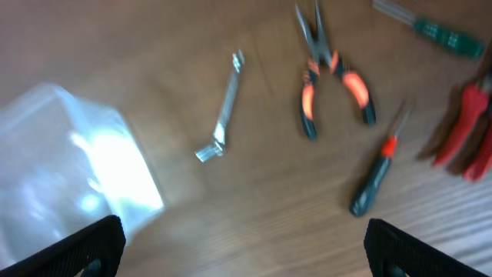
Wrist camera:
Of the left or right border of the picture, which does the black-and-orange handle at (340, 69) sit away from?
A. right
B. left
Answer: B.
Taking the black-and-orange handle as zero, is the gripper's sideways error toward the camera's left or right?
A. left
B. right
Answer: A.
